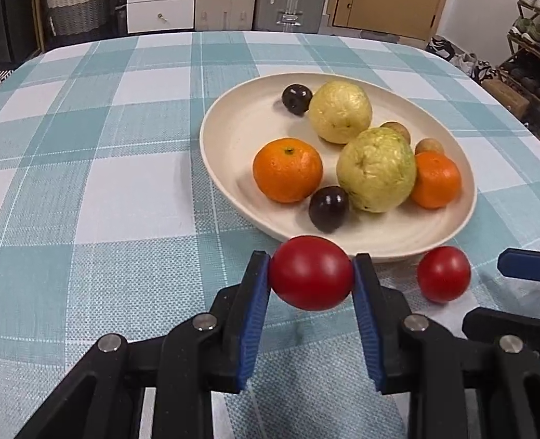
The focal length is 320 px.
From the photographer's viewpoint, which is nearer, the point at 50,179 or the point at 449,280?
the point at 449,280

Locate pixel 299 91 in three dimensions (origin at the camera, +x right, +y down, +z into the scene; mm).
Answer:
(27, -122, 287)

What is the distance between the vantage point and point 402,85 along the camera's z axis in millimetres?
375

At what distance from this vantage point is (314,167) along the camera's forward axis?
0.693 feet

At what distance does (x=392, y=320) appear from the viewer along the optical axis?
82mm

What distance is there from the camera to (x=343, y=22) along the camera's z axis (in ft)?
6.564

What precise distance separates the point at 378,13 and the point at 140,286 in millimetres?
2551

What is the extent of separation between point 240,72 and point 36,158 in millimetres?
254

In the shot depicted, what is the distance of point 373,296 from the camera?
93mm

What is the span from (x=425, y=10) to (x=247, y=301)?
110.44 inches

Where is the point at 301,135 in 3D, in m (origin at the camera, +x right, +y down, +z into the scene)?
(0.028, -0.076, 0.283)

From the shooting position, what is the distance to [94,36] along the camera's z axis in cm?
138.0

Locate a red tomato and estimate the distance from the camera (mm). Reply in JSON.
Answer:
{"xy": [311, 279], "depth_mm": 115}

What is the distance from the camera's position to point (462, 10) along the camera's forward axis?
5.898 ft

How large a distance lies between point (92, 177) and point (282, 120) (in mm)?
180

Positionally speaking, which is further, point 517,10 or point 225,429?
point 517,10

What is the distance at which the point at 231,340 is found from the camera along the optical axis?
3.09 inches

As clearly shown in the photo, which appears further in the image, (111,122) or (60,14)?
(60,14)
